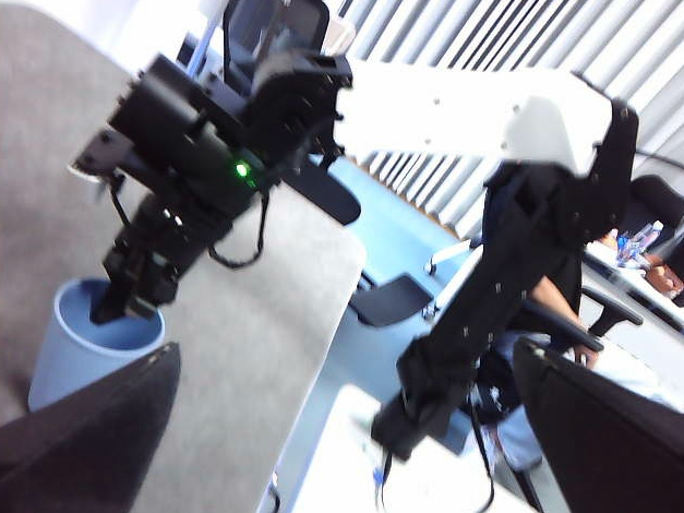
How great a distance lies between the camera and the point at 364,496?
541 mm

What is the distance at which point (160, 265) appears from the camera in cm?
39.6

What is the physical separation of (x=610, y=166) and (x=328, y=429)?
15.89 inches

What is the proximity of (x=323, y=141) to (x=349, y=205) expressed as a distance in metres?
1.586

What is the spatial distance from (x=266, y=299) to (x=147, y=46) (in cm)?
102.1

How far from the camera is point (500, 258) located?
495mm

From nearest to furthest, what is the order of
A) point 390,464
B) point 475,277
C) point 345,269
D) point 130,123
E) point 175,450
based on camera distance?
point 130,123
point 175,450
point 475,277
point 390,464
point 345,269

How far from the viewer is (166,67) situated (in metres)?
0.337

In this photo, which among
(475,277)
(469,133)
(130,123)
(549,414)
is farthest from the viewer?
(475,277)

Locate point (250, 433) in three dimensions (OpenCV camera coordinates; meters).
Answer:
(-0.096, 0.187, 0.524)

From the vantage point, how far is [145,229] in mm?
385

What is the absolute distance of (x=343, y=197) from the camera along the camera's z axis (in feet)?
6.510

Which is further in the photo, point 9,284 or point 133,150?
point 9,284

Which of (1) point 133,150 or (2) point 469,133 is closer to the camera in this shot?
(1) point 133,150

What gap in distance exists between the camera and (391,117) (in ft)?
1.210

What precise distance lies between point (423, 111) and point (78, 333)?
13.07 inches

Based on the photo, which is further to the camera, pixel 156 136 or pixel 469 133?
pixel 469 133

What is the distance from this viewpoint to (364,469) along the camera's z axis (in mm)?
568

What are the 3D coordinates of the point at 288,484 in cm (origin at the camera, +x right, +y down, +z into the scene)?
(-5.6, 23.8, 52.0)

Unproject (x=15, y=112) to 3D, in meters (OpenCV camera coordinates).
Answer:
(-0.455, -0.200, 0.698)

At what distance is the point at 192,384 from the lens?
0.531 m

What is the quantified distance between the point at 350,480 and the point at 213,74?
1.421ft

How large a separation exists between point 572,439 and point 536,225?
387 millimetres
